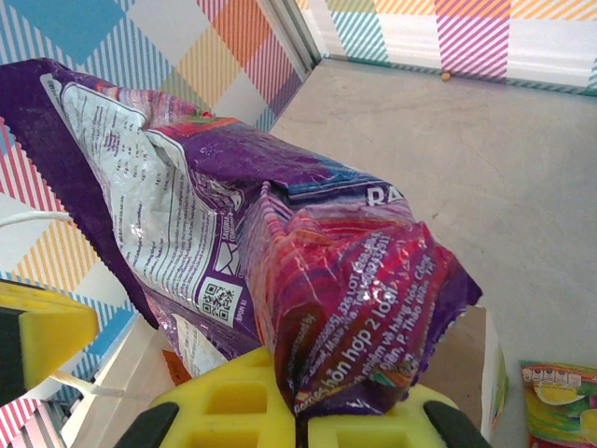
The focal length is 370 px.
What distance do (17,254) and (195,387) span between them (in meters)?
0.516

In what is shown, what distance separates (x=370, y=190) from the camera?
76mm

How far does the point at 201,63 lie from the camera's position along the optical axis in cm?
54.7

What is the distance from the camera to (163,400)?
0.210 ft

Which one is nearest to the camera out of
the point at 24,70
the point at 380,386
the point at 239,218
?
the point at 380,386

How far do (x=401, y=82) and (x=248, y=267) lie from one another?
533 mm

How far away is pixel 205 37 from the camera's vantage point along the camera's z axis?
1.757 feet

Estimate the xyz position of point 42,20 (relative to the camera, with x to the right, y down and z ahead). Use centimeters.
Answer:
(-27.3, -22.3, 39.4)

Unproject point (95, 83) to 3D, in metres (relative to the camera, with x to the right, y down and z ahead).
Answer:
(-0.058, -0.041, 0.105)

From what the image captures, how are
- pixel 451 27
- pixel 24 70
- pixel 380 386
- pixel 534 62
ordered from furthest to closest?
pixel 451 27, pixel 534 62, pixel 24 70, pixel 380 386

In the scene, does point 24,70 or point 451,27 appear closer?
point 24,70

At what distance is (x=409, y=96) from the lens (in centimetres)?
52.0

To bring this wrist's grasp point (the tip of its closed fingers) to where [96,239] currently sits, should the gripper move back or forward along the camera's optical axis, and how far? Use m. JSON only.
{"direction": "forward", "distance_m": 0.039}

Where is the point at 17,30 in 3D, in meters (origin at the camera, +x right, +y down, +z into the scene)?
(-0.291, -0.205, 0.383)

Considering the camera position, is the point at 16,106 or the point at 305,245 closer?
the point at 305,245

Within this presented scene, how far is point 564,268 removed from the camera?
13.59 inches

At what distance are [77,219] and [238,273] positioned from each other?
0.072m

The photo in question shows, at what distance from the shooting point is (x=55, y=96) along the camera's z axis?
0.361 feet

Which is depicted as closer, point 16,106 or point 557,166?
point 16,106

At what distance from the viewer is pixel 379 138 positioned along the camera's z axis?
20.03 inches

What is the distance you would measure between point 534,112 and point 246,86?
0.425 metres

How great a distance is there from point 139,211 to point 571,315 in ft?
1.243

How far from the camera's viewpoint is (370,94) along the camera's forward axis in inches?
21.81

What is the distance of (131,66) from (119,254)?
43.5cm

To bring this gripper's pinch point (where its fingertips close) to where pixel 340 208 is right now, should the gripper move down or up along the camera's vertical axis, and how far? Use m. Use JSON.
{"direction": "up", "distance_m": 0.038}

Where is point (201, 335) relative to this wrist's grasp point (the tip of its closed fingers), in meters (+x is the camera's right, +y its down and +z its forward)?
(-0.032, 0.001, 0.028)

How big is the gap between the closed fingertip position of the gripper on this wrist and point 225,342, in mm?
26
